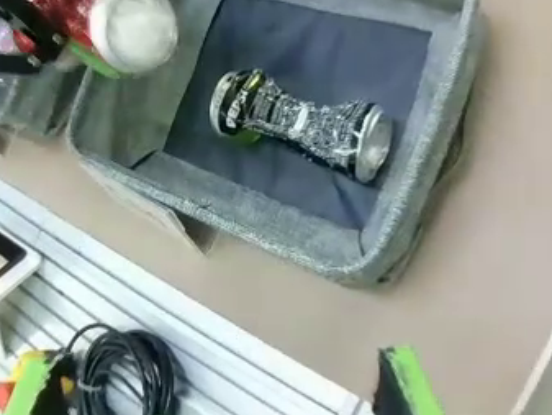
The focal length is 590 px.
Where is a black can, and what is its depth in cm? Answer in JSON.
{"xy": [300, 123], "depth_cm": 42.1}
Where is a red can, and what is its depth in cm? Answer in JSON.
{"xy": [115, 20], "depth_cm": 29.9}
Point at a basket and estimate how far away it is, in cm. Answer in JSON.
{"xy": [418, 214], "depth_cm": 36.9}
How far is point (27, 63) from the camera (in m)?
0.323
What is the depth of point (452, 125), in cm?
36.0
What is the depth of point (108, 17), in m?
0.298
